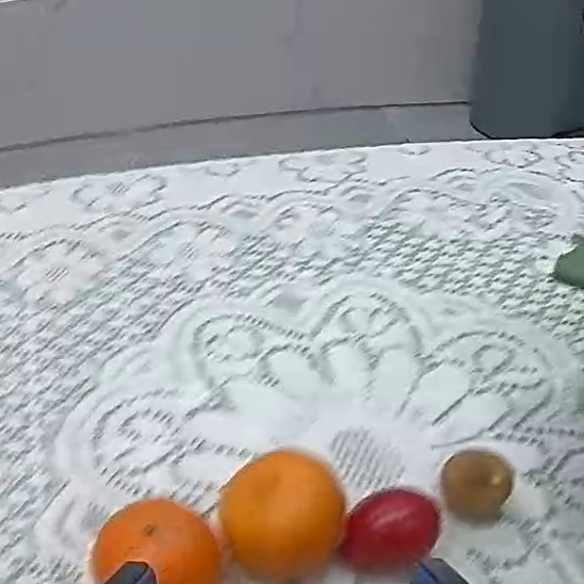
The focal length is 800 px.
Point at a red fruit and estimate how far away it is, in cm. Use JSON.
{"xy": [391, 525], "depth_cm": 27.1}
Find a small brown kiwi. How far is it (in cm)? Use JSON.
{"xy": [476, 484], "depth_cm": 29.2}
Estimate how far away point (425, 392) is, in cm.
35.8
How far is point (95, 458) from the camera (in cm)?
32.4
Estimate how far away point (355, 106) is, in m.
1.615
